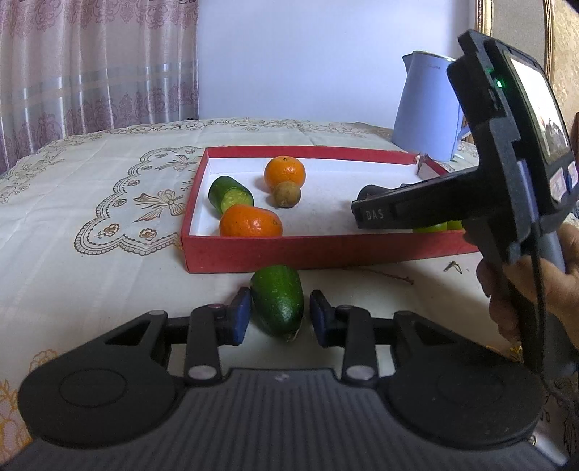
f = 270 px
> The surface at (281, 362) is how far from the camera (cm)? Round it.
~13 cm
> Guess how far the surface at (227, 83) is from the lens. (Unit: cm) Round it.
~112 cm
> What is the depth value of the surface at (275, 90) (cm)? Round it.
~110 cm
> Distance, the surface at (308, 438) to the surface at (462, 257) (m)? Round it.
~0.25 m
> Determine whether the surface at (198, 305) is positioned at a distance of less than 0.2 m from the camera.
yes
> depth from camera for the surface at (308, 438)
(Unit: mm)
~40 mm
